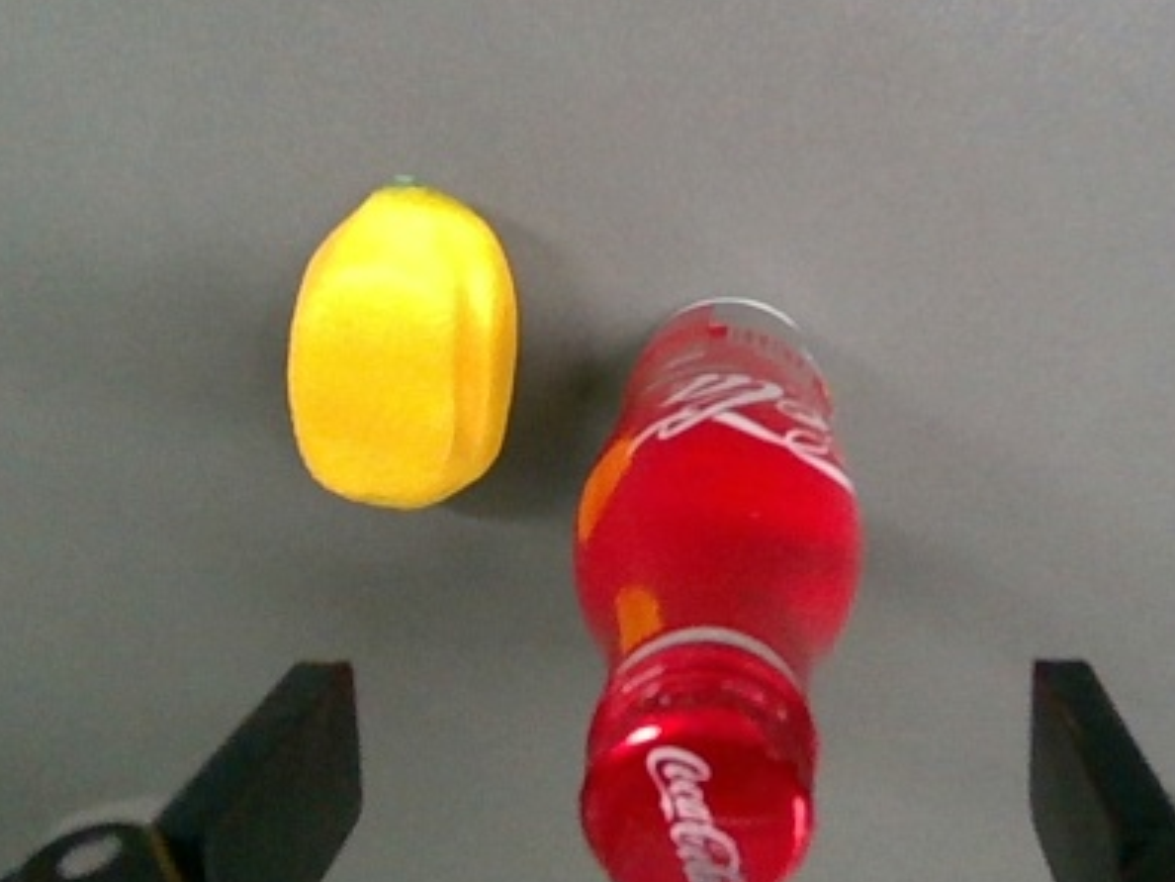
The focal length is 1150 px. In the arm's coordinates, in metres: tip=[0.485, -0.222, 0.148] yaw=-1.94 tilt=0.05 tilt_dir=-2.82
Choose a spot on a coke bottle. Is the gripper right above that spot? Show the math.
Coke bottle: pixel (722, 755)
Spot straight below the gripper: (680, 682)
Error right in the picture ≈ 0.005 m
Error up in the picture ≈ 0.014 m (as if seen from straight overhead; perspective puts the point's pixel below the landing spot)
Picture right, in the arm's axes = (cos(yaw), sin(yaw)) = (cos(-1.94), sin(-1.94)) = (-0.361, -0.933)
Picture up, in the arm's axes = (-sin(yaw), cos(yaw)) = (0.933, -0.361)
Move = error right × picture right + error up × picture up = 0.005 × (-0.361, -0.933) + 0.014 × (0.933, -0.361) = (0.011, -0.010) m
Goal = tip + move = (0.485, -0.222) + (0.011, -0.010) = (0.496, -0.232) m
Distance to move = √(0.011² + (-0.010)²) = 0.015 m
Lined up (within 0.02 m)? 0.015 < 0.02, so yes
